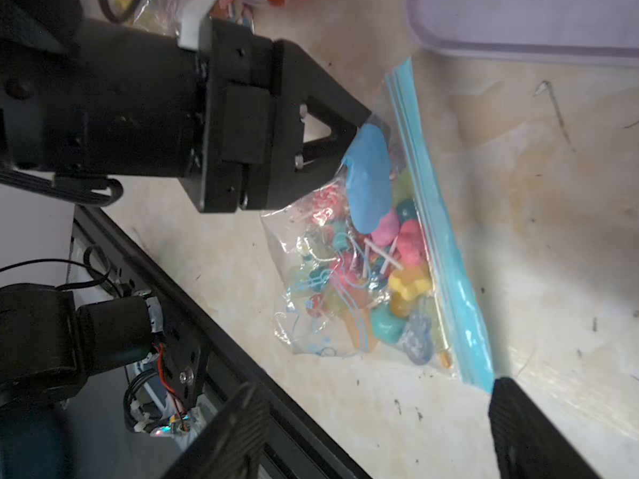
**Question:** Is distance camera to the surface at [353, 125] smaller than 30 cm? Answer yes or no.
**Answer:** yes

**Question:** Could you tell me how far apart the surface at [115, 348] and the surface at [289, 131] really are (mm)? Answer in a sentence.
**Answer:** From the surface at [115, 348] to the surface at [289, 131] it is 317 mm.

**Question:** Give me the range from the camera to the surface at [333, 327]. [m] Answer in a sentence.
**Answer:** The surface at [333, 327] lies at roughly 0.257 m from the camera.

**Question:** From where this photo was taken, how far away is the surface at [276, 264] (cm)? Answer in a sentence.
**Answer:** The camera is separated from the surface at [276, 264] by 30.0 cm.

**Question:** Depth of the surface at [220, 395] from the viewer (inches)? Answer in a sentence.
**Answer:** In camera coordinates, the surface at [220, 395] has a depth of 14.6 in.

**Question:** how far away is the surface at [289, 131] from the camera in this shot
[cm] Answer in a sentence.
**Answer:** The camera sees the surface at [289, 131] at a depth of 15.8 cm.

